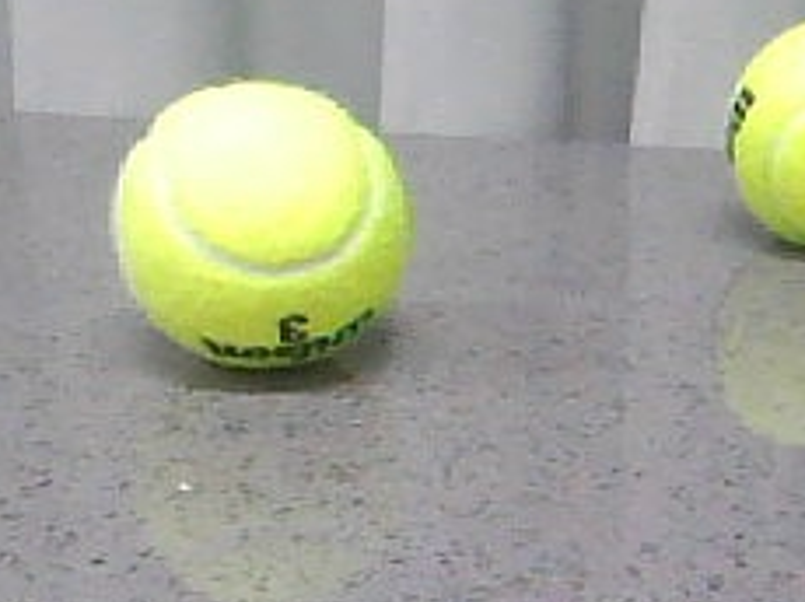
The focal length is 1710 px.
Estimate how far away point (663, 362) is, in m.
0.431
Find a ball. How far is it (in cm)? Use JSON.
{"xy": [260, 218], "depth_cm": 37.4}
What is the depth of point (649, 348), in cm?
44.0
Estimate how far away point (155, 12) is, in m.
0.626
